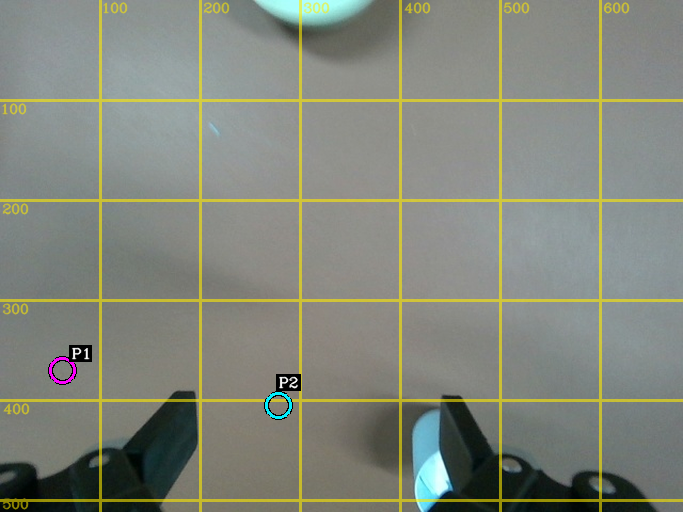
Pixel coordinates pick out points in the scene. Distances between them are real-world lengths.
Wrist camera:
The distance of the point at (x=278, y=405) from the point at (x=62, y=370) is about 21.9 cm.
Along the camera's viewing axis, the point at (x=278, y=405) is 40.8 cm out.
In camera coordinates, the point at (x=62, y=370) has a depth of 41.0 cm.
